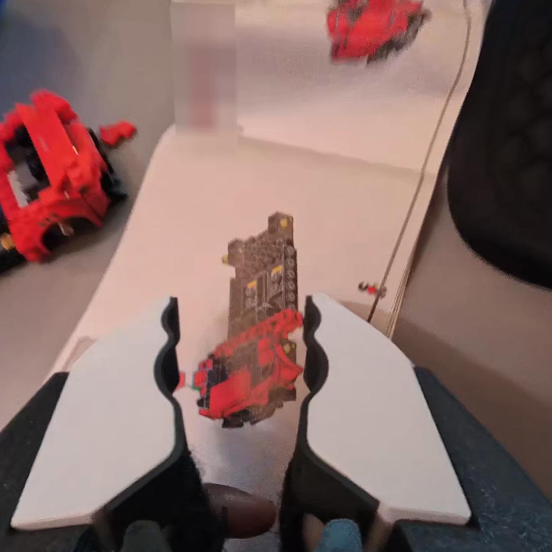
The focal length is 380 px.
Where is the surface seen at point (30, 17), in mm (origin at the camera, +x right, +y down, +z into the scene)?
(-170, -174, 272)

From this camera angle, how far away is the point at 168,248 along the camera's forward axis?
182 mm

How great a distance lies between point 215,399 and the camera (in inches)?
5.86

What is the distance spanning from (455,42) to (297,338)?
17.6 centimetres

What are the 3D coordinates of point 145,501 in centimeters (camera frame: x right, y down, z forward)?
(-2.3, 4.0, 6.1)

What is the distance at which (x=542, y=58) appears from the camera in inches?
7.34

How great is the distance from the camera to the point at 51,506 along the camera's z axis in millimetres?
56

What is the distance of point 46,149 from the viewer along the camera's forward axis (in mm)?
176

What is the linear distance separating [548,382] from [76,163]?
0.688ft

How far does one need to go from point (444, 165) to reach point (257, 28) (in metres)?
0.14

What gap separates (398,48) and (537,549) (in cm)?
21.9

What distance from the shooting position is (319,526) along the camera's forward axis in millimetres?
123

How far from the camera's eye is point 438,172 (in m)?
0.19

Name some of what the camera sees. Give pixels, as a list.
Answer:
- open instruction booklet (231,188)

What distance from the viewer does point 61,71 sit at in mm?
245
